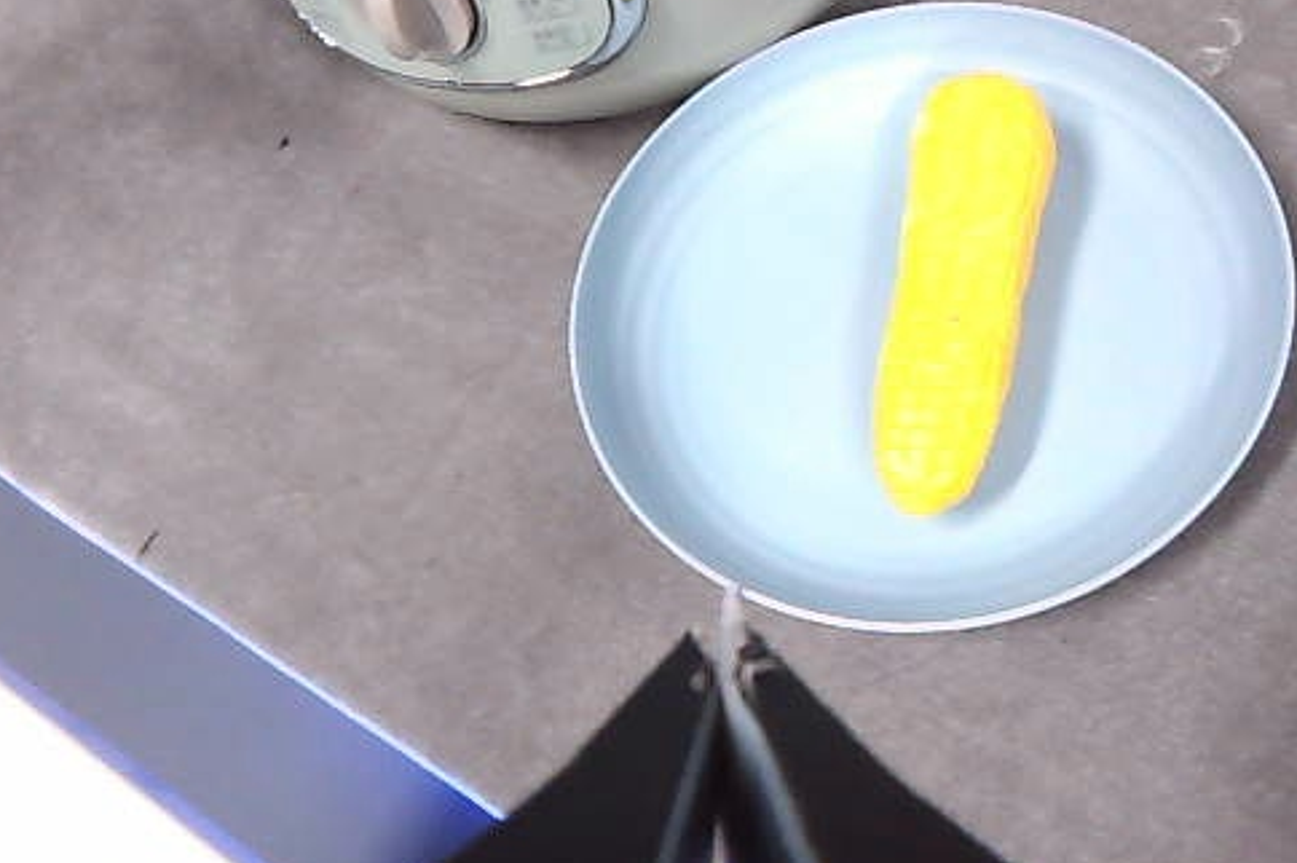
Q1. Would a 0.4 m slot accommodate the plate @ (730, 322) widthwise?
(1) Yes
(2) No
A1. 1

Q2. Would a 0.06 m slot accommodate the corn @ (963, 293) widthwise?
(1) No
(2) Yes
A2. 2

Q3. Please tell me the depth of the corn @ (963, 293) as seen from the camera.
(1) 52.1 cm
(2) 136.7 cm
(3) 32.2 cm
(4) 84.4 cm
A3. 3

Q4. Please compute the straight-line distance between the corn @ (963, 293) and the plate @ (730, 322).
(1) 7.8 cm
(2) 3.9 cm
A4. 1

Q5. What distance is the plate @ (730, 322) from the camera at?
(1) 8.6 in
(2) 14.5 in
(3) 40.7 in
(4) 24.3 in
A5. 2

